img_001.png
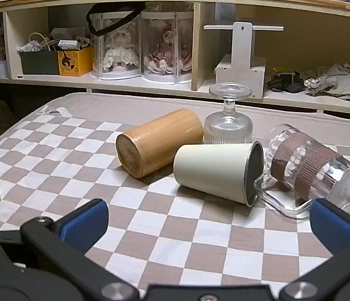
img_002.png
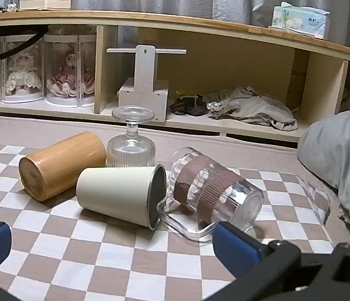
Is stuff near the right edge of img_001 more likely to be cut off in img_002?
No.
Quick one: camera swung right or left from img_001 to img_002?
Right.
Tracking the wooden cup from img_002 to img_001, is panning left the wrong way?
Yes.
